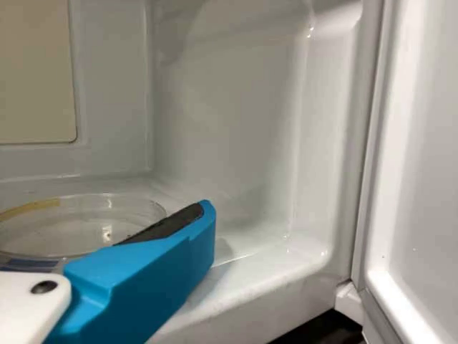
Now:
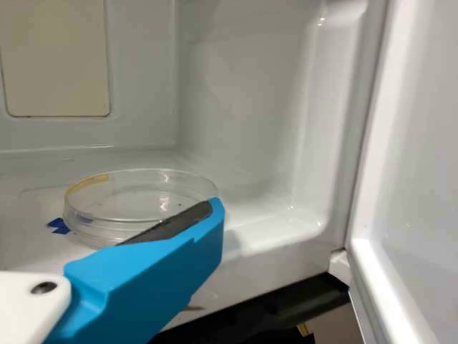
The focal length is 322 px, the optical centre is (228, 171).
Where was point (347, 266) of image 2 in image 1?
[357, 301]
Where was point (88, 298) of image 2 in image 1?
on the gripper
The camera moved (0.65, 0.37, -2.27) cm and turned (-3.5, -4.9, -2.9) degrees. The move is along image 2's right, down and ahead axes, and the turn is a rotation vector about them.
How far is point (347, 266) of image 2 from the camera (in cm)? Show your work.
Same point in image 1: (357, 301)
Lens distortion: small
Without the rotation = (357, 301) rotated by (3.5, 4.9, 2.9) degrees = (380, 290)
Disparity in x = 380 - 347 = 33 px
Pixels from centre = 380 - 228 = 152 px
Depth = (focal length * move right - pixels from centre * move ahead) / disparity = (322 * 0.65 - 152 * (-2.27)) / 33 = (209.3 - (-345.04)) / 33 = 554.34 / 33 = 16.8 cm
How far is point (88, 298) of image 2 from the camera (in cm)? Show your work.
Same point in image 1: it moves with the camera, so can't triangulate
Estimated depth: about 6.5 cm
